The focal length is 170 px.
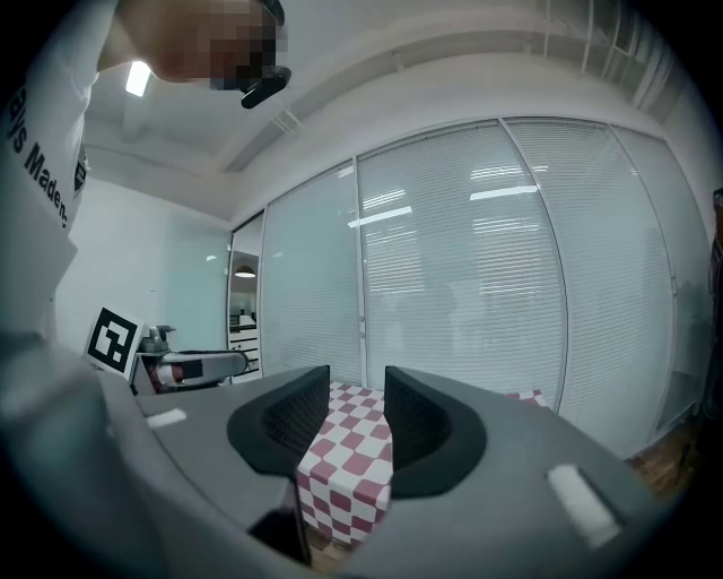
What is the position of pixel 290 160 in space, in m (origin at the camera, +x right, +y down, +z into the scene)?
(-0.829, -1.530, 1.717)

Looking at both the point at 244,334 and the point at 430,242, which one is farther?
the point at 244,334

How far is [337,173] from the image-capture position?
132.9cm

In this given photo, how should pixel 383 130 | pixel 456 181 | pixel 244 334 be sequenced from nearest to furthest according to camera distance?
pixel 456 181 < pixel 383 130 < pixel 244 334

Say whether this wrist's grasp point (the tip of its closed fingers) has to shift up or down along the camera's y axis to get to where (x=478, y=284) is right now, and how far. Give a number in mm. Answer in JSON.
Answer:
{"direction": "up", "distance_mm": 62}

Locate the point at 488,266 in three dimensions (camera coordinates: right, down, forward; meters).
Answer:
(0.687, -0.106, 0.780)

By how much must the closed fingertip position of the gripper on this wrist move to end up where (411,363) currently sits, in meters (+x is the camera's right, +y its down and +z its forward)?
(0.310, 0.394, 0.810)

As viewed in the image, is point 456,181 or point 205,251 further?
point 205,251

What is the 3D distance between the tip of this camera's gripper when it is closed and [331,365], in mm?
1198

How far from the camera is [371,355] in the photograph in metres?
1.03

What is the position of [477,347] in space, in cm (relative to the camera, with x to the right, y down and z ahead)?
(62.0, 32.4, 76.8)

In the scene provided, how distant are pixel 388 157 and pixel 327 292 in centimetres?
112.8

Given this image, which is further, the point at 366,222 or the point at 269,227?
the point at 269,227

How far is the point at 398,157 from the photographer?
1079 millimetres

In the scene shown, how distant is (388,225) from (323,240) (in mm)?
527

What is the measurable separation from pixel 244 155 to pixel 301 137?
133.5 cm

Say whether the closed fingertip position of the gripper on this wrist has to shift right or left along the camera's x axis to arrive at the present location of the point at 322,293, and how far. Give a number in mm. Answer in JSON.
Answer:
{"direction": "left", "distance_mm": 268}

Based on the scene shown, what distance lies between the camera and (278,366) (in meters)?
1.46

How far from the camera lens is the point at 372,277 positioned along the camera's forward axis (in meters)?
1.08

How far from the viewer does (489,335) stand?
74.5cm

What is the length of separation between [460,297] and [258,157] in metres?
3.49

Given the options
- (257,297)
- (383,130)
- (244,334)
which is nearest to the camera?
(383,130)

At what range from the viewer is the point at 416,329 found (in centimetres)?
92.8

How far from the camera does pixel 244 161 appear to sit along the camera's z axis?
2.28 meters

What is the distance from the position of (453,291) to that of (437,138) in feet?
3.62

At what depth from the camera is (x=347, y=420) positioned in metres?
0.69

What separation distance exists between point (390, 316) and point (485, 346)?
0.55 metres
